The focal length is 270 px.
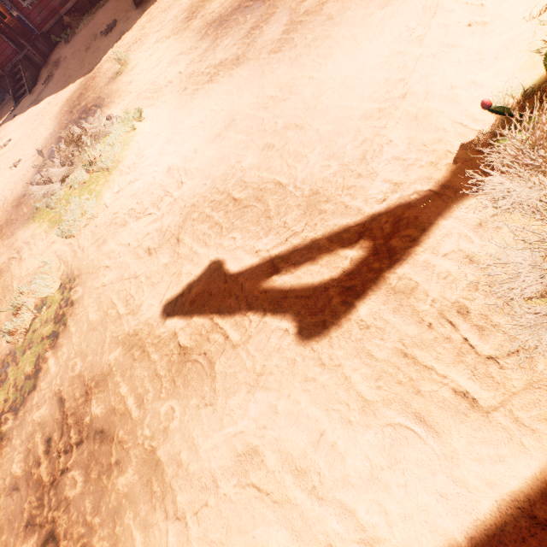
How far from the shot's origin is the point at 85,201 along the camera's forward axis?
13.2 ft

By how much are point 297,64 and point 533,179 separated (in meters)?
2.92

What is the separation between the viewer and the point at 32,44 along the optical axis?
1280 centimetres

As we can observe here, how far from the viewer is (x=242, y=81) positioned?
3588 millimetres

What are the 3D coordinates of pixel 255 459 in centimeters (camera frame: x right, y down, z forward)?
(-10, 106, 156)

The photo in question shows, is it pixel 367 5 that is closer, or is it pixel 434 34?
pixel 434 34

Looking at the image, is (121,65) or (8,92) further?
(8,92)

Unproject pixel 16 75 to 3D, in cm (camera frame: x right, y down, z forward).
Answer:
(-1238, -953, 1318)

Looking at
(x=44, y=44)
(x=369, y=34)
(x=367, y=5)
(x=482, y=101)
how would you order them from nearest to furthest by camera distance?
(x=482, y=101)
(x=369, y=34)
(x=367, y=5)
(x=44, y=44)

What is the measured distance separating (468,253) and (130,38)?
10.4m

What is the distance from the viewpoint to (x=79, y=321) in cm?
296

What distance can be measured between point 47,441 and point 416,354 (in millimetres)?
3091

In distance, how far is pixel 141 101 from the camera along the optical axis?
16.7 ft

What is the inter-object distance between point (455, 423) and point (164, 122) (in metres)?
4.93

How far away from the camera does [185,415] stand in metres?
1.88

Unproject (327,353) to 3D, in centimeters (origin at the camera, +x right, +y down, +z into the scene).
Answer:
(32, 47, 162)

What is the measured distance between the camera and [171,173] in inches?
135

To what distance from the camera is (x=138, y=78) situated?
18.6 feet

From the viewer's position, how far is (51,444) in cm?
236

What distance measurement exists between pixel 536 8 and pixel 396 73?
942 millimetres

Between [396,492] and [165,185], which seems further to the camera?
[165,185]

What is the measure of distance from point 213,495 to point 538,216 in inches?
83.8

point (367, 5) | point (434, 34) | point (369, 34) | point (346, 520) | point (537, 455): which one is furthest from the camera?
point (367, 5)
